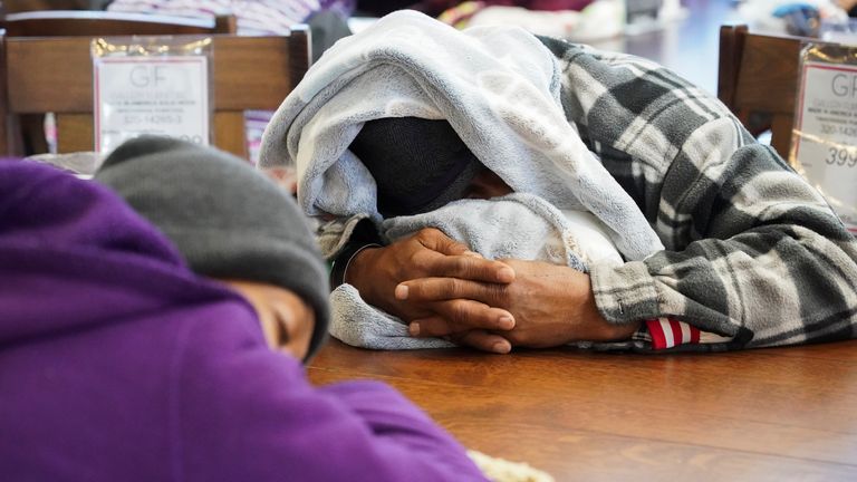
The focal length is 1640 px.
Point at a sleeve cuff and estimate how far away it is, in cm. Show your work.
Pixel: (625, 292)
Edges: (589, 271), (661, 314)
Span in the image = √((661 - 589)² + (314 - 271)²) = 84 px
Physical span ≈ 10.6 cm
Distance from the camera = focal length · physical span / span in the image = 1640 · 10.6 / 84 = 207.0 cm
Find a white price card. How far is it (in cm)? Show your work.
Pixel: (151, 98)
Edges: (95, 104), (208, 94)
Span in the image = √((208 - 95)² + (104 - 94)²) = 113 px
Physical span ≈ 19.3 cm
Distance from the camera = focal length · physical span / span in the image = 1640 · 19.3 / 113 = 280.1 cm
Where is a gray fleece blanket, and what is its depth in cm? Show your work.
Pixel: (484, 118)
Edges: (277, 112), (655, 235)
Span in the image = √((655 - 277)² + (235 - 112)²) = 398 px
Physical span ≈ 51.8 cm
Distance from the camera = focal length · physical span / span in the image = 1640 · 51.8 / 398 = 213.4 cm
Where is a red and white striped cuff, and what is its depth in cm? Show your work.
Pixel: (671, 333)
Edges: (648, 330), (699, 336)
Span in the image = √((699 - 648)² + (336 - 330)²) = 51 px
Physical span ≈ 6.4 cm
Distance from the camera = focal length · physical span / span in the image = 1640 · 6.4 / 51 = 205.8 cm
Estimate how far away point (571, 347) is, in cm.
214.2
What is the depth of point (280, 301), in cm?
142.7
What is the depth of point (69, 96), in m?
2.883
